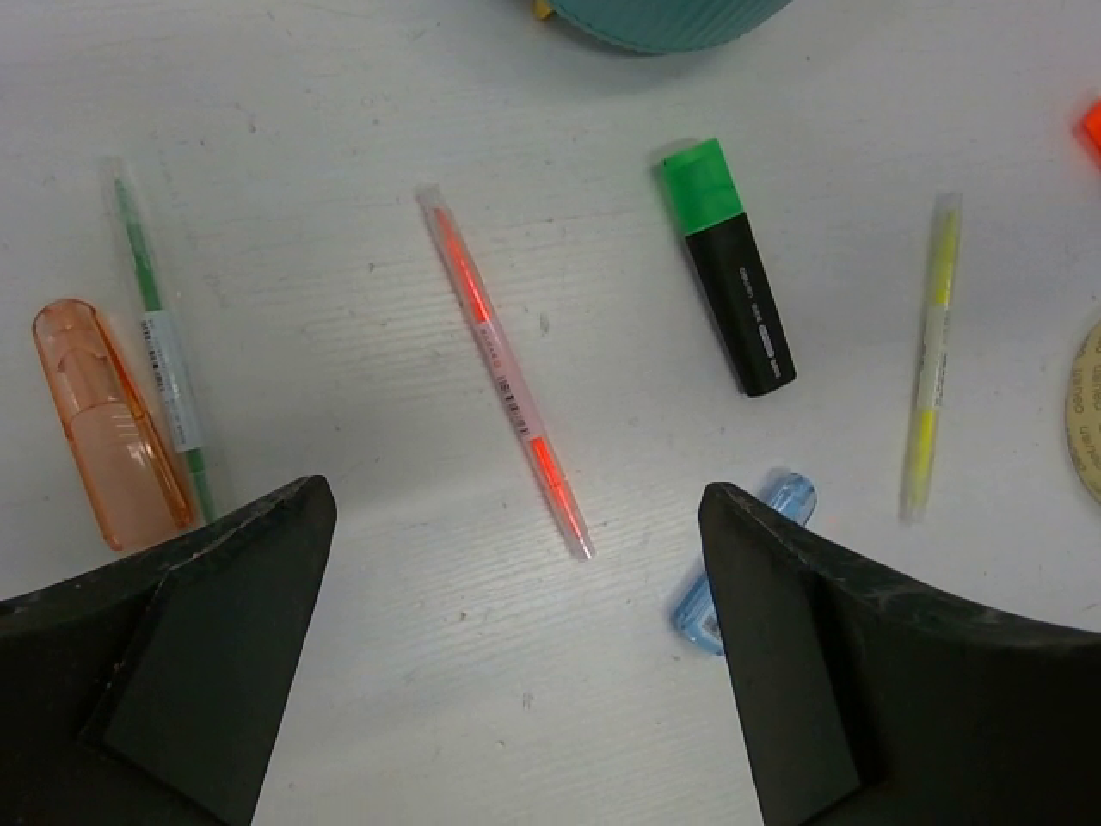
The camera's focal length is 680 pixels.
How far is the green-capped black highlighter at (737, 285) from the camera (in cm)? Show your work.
Physical span ≈ 10.3 cm
Endpoints: (686, 150), (776, 388)
Apparent span = sqrt((776 - 686)^2 + (388 - 150)^2) = 254 px
Depth = focal length * physical span / apparent span = 680 * 10.3 / 254 = 27.6 cm
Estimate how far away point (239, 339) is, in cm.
24.1
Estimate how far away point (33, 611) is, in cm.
7.5
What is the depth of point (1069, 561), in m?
0.34
